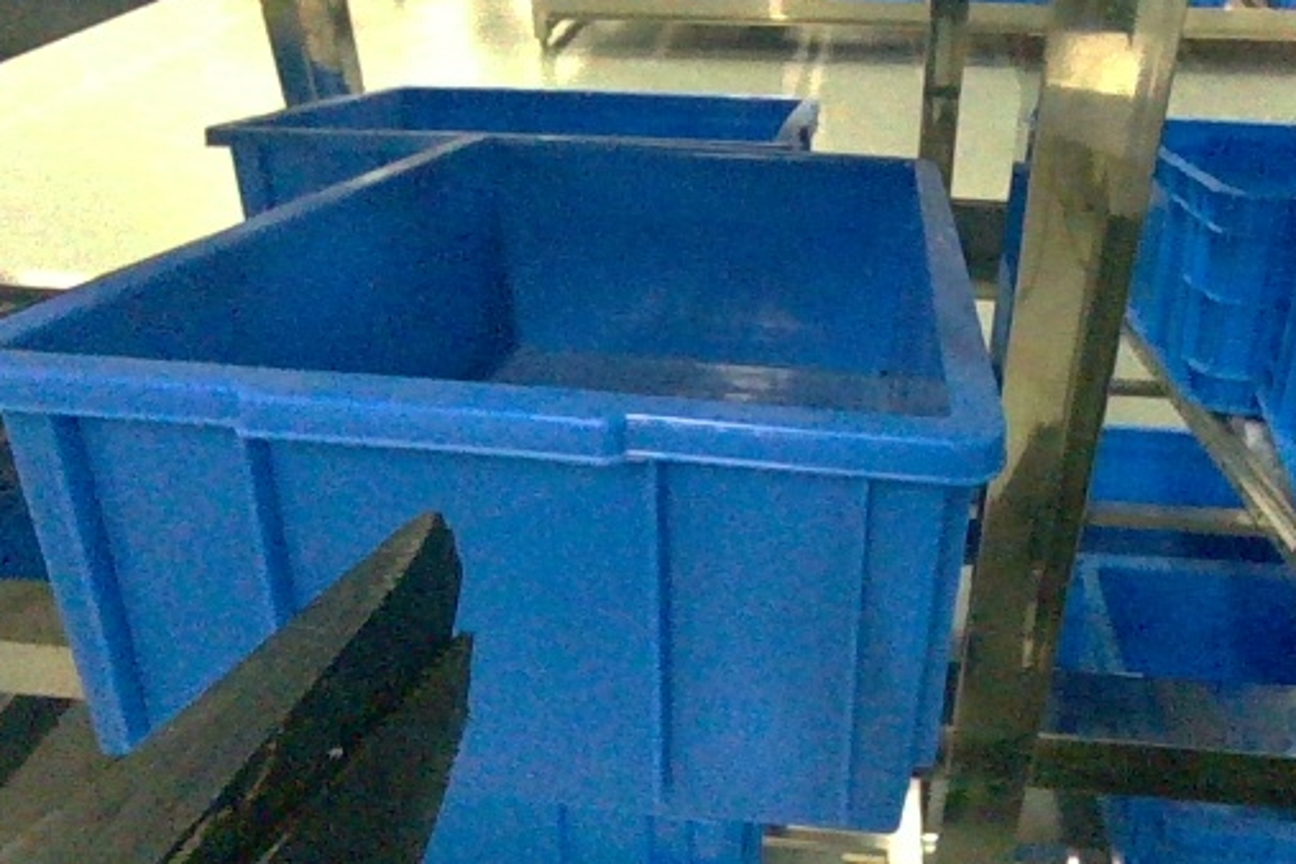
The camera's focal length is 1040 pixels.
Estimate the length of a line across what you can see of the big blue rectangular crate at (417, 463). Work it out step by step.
Physical span: about 33.0 cm
Edge pixels: (7, 436), (971, 500)
Span in pixels = sqrt((971 - 7)^2 + (500 - 436)^2) = 966 px
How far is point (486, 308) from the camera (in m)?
0.768
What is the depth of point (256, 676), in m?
0.078
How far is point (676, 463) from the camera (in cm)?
32.1
